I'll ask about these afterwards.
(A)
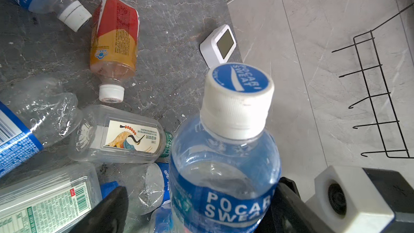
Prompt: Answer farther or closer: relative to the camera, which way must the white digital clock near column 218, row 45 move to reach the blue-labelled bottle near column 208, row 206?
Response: Closer

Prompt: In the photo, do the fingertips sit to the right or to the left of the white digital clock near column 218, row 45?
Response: Left

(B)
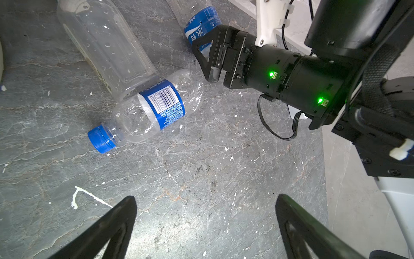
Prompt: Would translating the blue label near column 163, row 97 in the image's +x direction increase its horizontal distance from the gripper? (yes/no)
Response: No

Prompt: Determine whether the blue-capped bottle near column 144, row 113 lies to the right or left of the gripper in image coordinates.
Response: Left

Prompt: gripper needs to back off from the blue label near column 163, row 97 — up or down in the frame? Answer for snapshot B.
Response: Down

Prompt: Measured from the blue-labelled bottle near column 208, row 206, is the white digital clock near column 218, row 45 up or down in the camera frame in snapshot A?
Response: Up

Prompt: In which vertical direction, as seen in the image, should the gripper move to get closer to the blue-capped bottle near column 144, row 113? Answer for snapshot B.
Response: Up

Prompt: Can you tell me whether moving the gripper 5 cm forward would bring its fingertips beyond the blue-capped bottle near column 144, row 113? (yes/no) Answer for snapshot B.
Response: No

